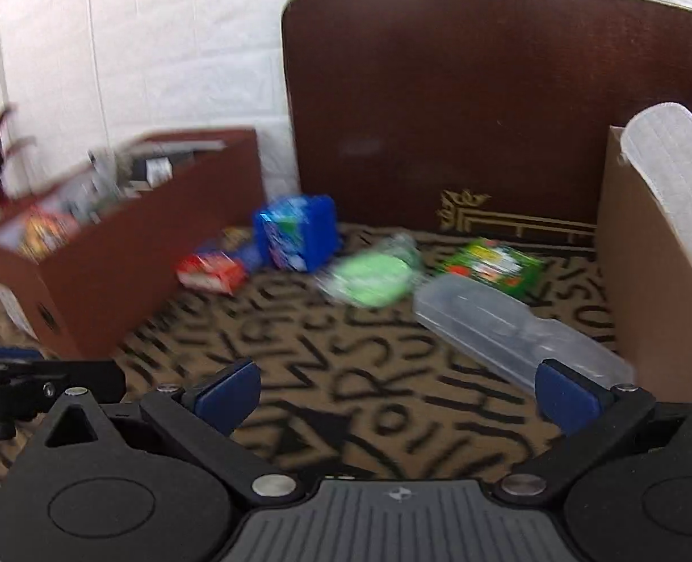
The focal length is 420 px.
Question: How much further away from here is the surface at column 576, row 83 than the surface at column 485, row 550? Give it in cm. Reply in plain English.
Answer: The surface at column 576, row 83 is farther from the camera than the surface at column 485, row 550 by 25.1 centimetres.

